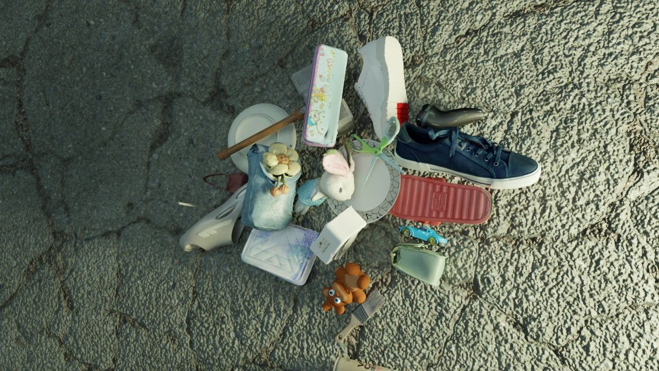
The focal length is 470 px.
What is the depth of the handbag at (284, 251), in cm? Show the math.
Edge pixels: (250, 233), (314, 261)
Real span across the line of sight ≈ 16.2 cm
Span in the image = √((314 − 250)² + (261 − 233)²) = 70 px
Depth = focal length × real span / span in the image = 470 × 16.2 / 70 = 108.8 cm
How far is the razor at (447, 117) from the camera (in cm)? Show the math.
Edge pixels: (417, 114), (483, 118)
Real span across the line of sight ≈ 14.3 cm
Span in the image = √((483 − 417)² + (118 − 114)²) = 66 px
Depth = focal length × real span / span in the image = 470 × 14.3 / 66 = 101.8 cm
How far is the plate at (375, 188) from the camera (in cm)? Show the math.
Edge pixels: (369, 154), (336, 214)
Real span across the line of sight ≈ 15.4 cm
Span in the image = √((369 − 336)² + (214 − 154)²) = 68 px
Depth = focal length × real span / span in the image = 470 × 15.4 / 68 = 106.4 cm
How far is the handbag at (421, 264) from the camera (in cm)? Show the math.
Edge pixels: (392, 248), (443, 272)
Real span across the line of sight ≈ 11.5 cm
Span in the image = √((443 − 392)² + (272 − 248)²) = 56 px
Depth = focal length × real span / span in the image = 470 × 11.5 / 56 = 96.5 cm
